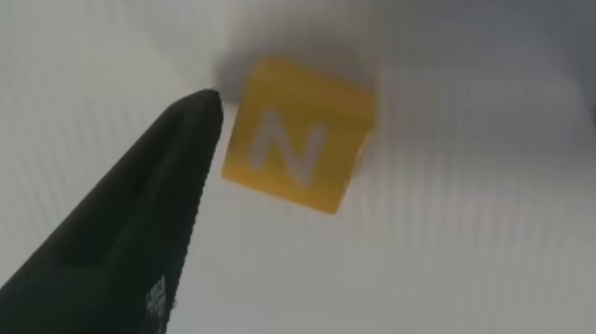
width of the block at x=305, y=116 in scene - 2.8 cm
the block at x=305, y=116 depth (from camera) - 11.3 cm
